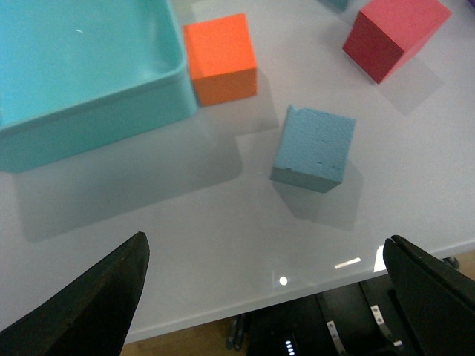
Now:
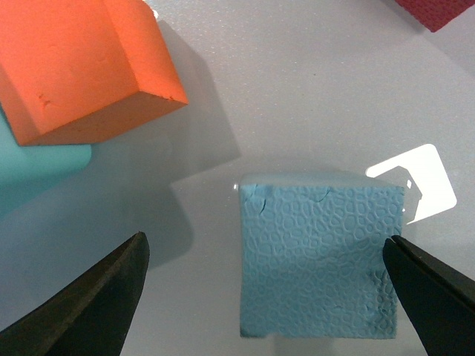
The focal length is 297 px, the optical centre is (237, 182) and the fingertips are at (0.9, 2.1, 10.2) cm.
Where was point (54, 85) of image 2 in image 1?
[217, 59]
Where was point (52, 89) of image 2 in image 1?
[215, 60]
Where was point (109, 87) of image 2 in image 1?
[242, 63]
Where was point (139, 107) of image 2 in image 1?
[244, 81]
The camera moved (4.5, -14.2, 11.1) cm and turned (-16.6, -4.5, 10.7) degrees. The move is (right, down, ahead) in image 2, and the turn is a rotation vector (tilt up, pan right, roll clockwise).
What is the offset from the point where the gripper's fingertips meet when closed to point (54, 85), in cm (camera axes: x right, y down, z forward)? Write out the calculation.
Match in image 1: (217, 59)
Lens distortion: small
With the camera's turn undone = (217, 59) rotated by (16.6, 4.5, -10.7) degrees = (203, -52)
Parallax in x = 203 - 54 = 149 px
Pixels from centre = 203 - 237 = -34 px
Depth = (focal length * move right - pixels from centre * move ahead) / parallax = (297 * 4.5 - (-34) * 11.1) / 149 = (1336.5 - (-377.4)) / 149 = 1713.9 / 149 = 11.5 cm
Right of the camera = (x - centre x) * depth / focal length = (54 - 237) * 11.5 / 297 = -7.1 cm
Down from the camera = (y - centre y) * depth / focal length = (85 - 182) * 11.5 / 297 = -3.8 cm
Offset = (right, down, depth) - fingertips = (-7.1, -3.8, 11.5) - (0.9, 2.1, 10.2) = (-8.0, -5.9, 1.3) cm
Between the fingers? no
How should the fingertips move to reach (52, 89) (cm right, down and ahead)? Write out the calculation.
Match in image 1: (215, 60)
Lens distortion: small
With the camera's turn undone = (215, 60) rotated by (16.6, 4.5, -10.7) degrees = (201, -50)
Parallax in x = 201 - 52 = 149 px
Pixels from centre = 201 - 237 = -36 px
Depth = (focal length * move right - pixels from centre * move ahead) / parallax = (297 * 4.5 - (-36) * 11.1) / 149 = (1336.5 - (-399.6)) / 149 = 1736.1 / 149 = 11.7 cm
Right of the camera = (x - centre x) * depth / focal length = (52 - 237) * 11.7 / 297 = -7.3 cm
Down from the camera = (y - centre y) * depth / focal length = (89 - 182) * 11.7 / 297 = -3.7 cm
Offset = (right, down, depth) - fingertips = (-7.3, -3.7, 11.7) - (0.9, 2.1, 10.2) = (-8.2, -5.8, 1.5) cm
Between the fingers? no
